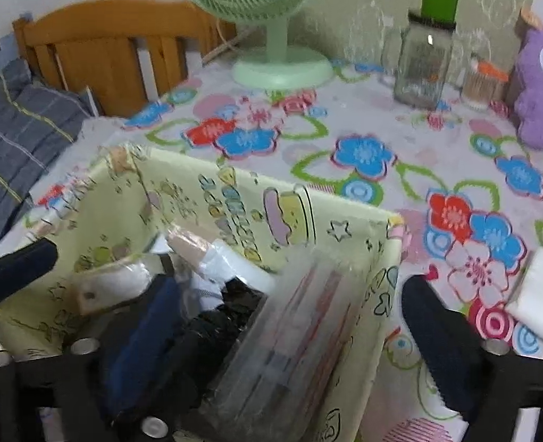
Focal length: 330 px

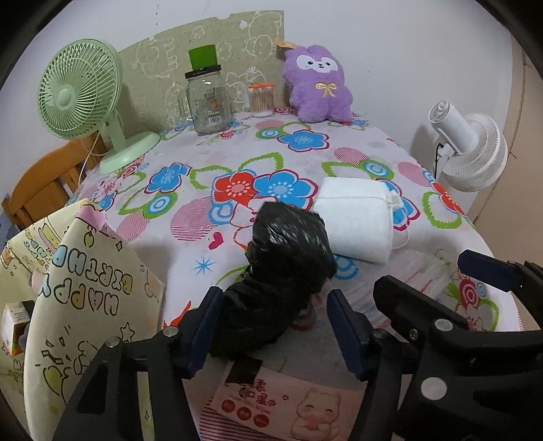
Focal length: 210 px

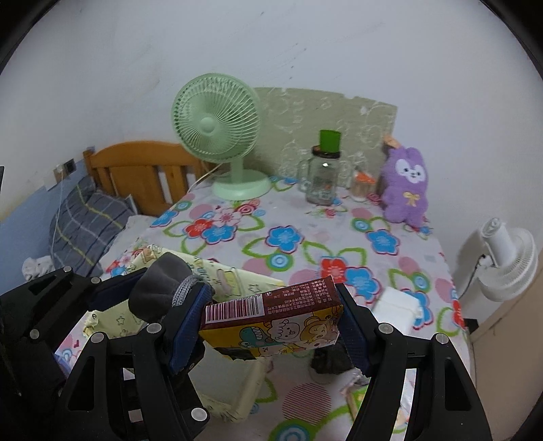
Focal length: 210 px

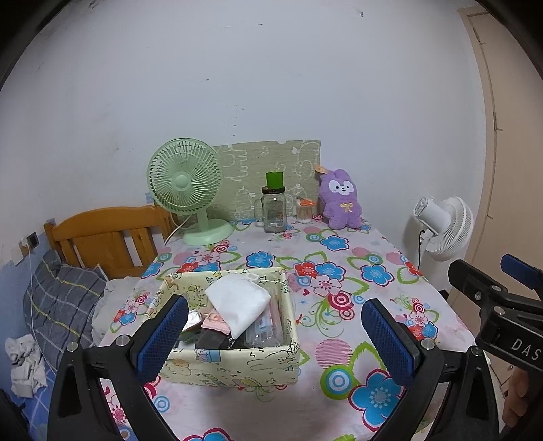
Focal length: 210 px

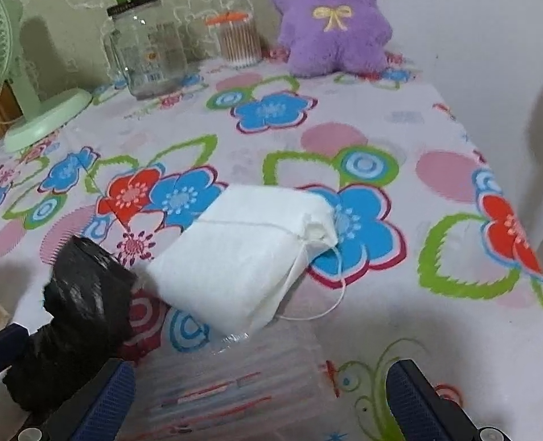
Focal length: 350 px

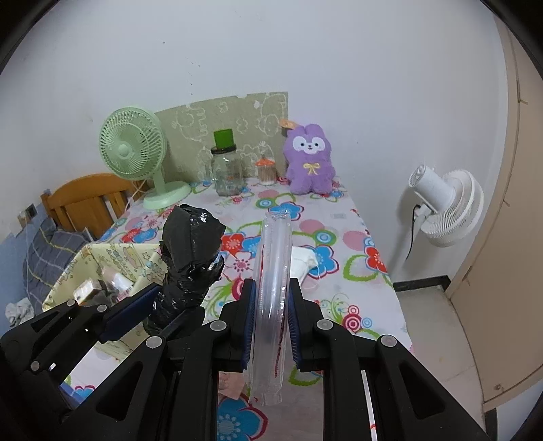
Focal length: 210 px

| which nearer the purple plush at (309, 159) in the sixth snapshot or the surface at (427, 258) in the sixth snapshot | the purple plush at (309, 159) in the sixth snapshot |
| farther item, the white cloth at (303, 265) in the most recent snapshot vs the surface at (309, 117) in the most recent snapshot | the surface at (309, 117) in the most recent snapshot |
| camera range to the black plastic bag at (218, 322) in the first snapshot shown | 6.1 inches |
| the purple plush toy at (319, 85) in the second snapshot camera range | 12.8 inches |
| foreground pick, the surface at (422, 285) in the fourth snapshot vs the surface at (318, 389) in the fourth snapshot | the surface at (318, 389) in the fourth snapshot |
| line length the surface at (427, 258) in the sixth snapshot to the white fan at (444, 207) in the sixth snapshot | 21.8 inches |
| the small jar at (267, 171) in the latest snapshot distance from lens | 23.5 inches |
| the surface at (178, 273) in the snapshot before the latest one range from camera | 6.6 inches |
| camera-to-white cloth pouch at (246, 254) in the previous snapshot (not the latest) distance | 6.4 inches |
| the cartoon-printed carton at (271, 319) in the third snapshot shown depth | 3.6 inches |
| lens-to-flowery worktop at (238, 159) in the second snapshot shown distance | 11.0 inches |
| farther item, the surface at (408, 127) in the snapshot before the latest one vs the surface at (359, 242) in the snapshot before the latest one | the surface at (408, 127) in the snapshot before the latest one |
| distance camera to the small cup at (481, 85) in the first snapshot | 16.2 inches |
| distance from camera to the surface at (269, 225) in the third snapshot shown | 18.0 inches |
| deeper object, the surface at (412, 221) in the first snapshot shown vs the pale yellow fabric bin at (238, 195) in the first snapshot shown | the surface at (412, 221) in the first snapshot shown |
